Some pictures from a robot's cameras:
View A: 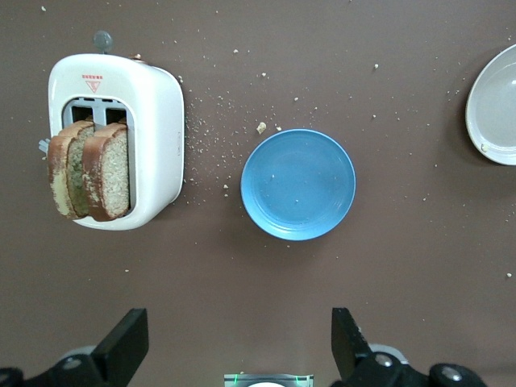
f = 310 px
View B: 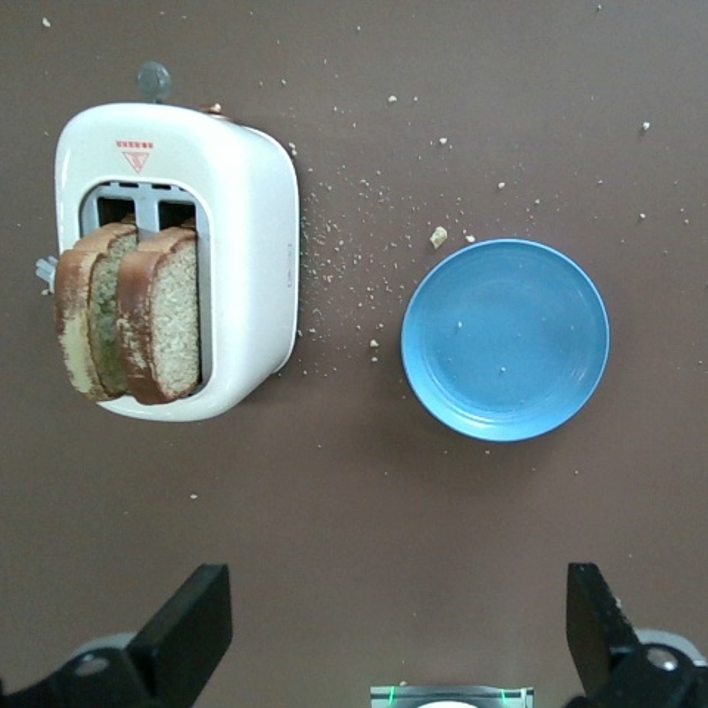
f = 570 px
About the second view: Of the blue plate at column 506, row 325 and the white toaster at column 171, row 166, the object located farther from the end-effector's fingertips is the blue plate.
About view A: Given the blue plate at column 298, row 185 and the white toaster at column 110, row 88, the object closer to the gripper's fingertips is the white toaster.
